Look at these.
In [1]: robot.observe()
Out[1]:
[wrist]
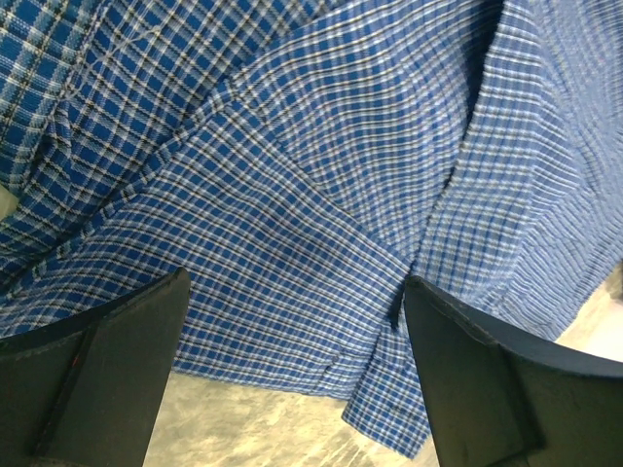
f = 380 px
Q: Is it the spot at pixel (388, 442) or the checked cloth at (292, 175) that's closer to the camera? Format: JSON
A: {"result": "checked cloth at (292, 175)"}
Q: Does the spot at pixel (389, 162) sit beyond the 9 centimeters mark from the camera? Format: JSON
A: {"result": true}
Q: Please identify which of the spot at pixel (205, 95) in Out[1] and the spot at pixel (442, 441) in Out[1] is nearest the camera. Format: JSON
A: {"result": "spot at pixel (442, 441) in Out[1]"}
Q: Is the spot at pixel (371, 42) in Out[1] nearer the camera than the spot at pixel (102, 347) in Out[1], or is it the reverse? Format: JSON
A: {"result": "spot at pixel (102, 347) in Out[1]"}
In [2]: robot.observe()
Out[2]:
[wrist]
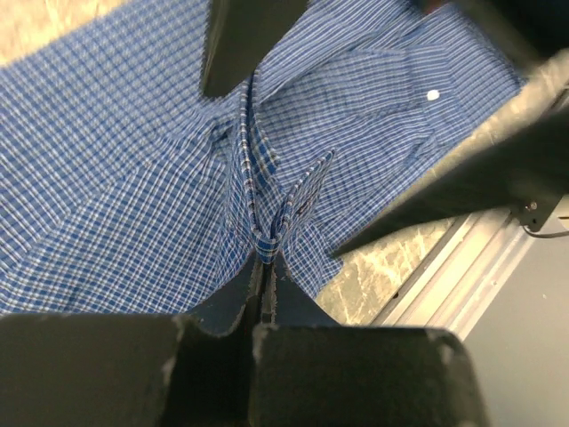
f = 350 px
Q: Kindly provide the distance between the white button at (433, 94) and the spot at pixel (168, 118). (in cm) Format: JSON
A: {"result_cm": 29.2}
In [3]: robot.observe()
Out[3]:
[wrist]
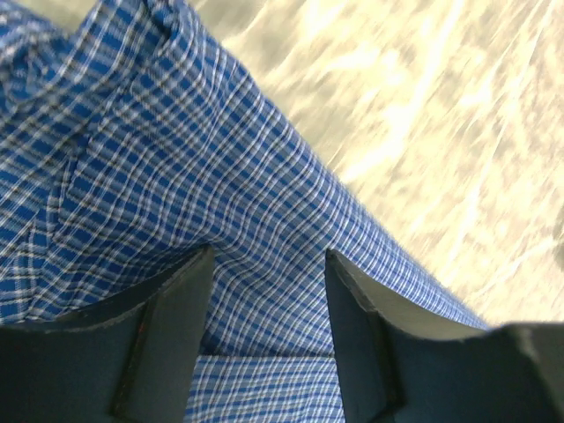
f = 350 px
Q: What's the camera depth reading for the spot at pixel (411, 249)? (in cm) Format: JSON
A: {"result_cm": 24.2}
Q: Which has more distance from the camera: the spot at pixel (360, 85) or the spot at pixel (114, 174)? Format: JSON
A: {"result": "spot at pixel (360, 85)"}
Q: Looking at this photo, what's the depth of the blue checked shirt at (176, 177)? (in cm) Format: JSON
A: {"result_cm": 13.9}
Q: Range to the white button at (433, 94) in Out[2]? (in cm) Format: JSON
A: {"result_cm": 39.3}
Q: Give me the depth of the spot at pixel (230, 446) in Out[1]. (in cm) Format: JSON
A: {"result_cm": 23.3}
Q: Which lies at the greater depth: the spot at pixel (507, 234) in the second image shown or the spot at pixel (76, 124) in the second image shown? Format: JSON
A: {"result": "spot at pixel (507, 234) in the second image shown"}
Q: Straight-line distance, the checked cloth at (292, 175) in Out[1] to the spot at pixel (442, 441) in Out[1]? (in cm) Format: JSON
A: {"result_cm": 11.1}
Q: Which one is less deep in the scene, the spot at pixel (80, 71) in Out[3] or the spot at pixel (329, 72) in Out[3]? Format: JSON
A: {"result": "spot at pixel (80, 71) in Out[3]"}
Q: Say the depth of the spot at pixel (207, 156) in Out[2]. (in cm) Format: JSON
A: {"result_cm": 28.6}
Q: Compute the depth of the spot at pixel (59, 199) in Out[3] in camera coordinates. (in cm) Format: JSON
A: {"result_cm": 12.1}
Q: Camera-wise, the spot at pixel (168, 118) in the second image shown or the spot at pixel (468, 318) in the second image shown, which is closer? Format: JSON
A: {"result": "spot at pixel (168, 118) in the second image shown"}
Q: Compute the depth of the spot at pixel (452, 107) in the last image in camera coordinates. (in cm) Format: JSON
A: {"result_cm": 21.6}
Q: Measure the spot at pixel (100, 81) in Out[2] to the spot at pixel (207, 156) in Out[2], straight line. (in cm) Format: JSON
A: {"result_cm": 10.2}
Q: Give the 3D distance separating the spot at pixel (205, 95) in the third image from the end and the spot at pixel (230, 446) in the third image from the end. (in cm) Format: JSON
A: {"result_cm": 20.6}
